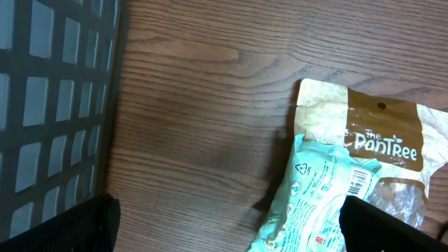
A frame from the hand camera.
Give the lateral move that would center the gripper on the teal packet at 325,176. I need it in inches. The lateral shift required before the jaws line up with the teal packet at 325,176 is 3 inches to the right.
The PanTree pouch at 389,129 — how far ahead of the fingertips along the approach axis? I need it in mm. For the fingertips to be even with the PanTree pouch at 389,129, the arm must advance 104 millimetres.
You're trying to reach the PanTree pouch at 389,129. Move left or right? The PanTree pouch at 389,129 is positioned to the gripper's right.
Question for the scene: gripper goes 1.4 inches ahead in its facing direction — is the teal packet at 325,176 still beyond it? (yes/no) Yes.
